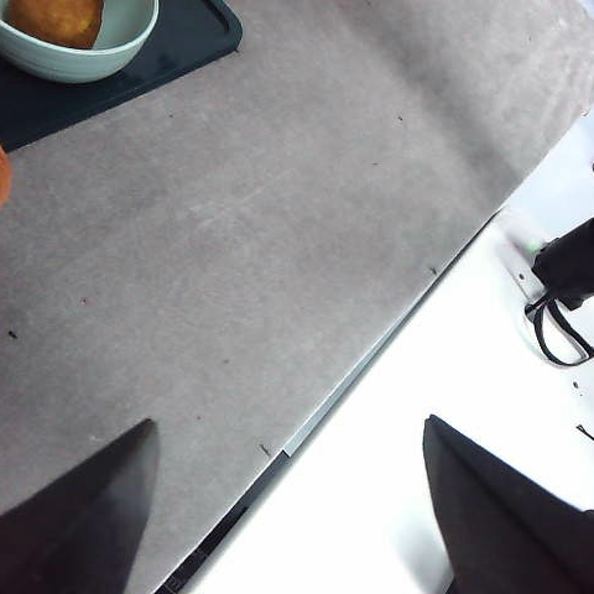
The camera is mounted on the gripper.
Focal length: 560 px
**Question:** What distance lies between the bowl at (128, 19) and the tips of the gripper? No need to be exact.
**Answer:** 0.36 m

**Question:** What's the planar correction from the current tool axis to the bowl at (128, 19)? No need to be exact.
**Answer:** 0.11 m to the left, then 0.11 m up

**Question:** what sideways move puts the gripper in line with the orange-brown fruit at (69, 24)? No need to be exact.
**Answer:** 0.14 m to the left

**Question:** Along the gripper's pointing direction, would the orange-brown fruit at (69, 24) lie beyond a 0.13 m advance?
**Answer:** yep

